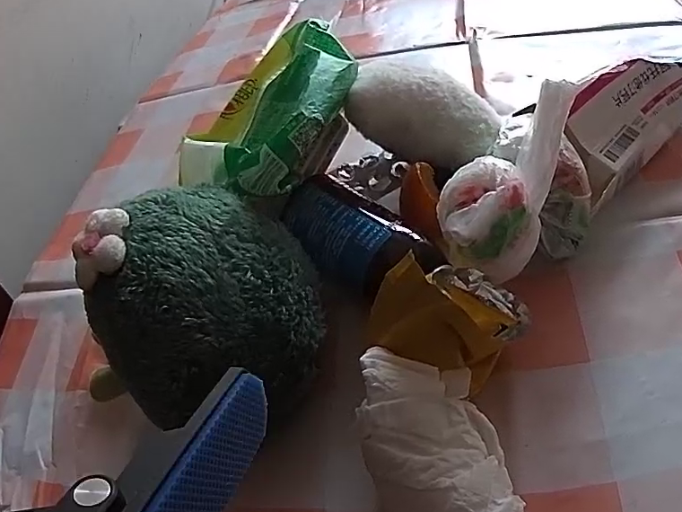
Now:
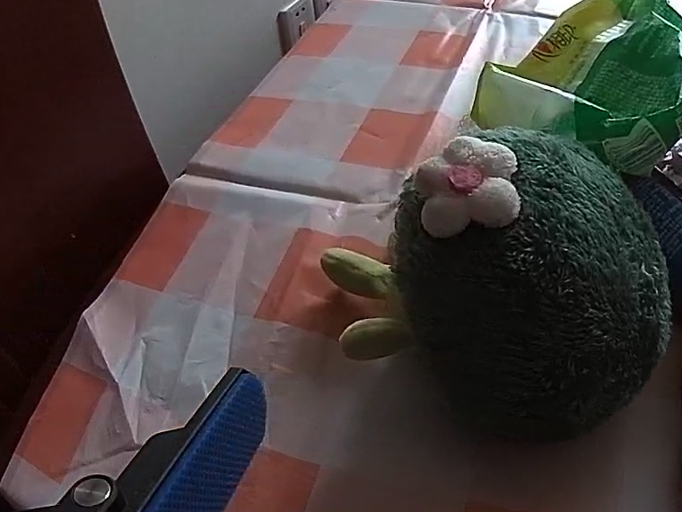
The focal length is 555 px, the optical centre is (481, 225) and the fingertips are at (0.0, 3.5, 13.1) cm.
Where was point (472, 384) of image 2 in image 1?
[144, 398]
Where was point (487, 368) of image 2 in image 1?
[143, 382]
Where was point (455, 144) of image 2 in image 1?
[92, 218]
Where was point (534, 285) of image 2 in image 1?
[139, 309]
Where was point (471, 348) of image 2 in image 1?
[129, 369]
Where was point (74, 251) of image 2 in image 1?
out of view
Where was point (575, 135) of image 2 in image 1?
[226, 176]
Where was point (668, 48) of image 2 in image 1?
[305, 73]
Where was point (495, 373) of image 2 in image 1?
[148, 384]
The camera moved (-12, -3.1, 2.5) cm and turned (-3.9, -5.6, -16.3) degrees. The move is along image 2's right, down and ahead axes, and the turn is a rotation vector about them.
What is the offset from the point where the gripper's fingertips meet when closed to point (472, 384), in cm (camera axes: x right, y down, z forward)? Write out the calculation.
Match in image 1: (144, 398)
Lens distortion: too large to triangulate
Depth by eye ~ 16.6 cm
Right of the camera = (x - centre x) * depth / focal length = (472 - 481) * 16.6 / 555 = -0.3 cm
Down from the camera = (y - centre y) * depth / focal length = (384 - 225) * 16.6 / 555 = 4.8 cm
Offset = (right, down, depth) - fingertips = (-0.3, 4.8, 16.6) - (0.0, 3.5, 13.1) = (-0.3, 1.3, 3.5) cm
Would closing now pinch that exact spot? no
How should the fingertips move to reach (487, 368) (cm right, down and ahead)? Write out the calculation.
Match in image 1: (143, 382)
Lens distortion: too large to triangulate
Depth by eye ~ 16.2 cm
Right of the camera = (x - centre x) * depth / focal length = (487 - 481) * 16.2 / 555 = 0.2 cm
Down from the camera = (y - centre y) * depth / focal length = (368 - 225) * 16.2 / 555 = 4.2 cm
Offset = (right, down, depth) - fingertips = (0.2, 4.2, 16.2) - (0.0, 3.5, 13.1) = (0.2, 0.7, 3.1) cm
Would closing now pinch that exact spot? no
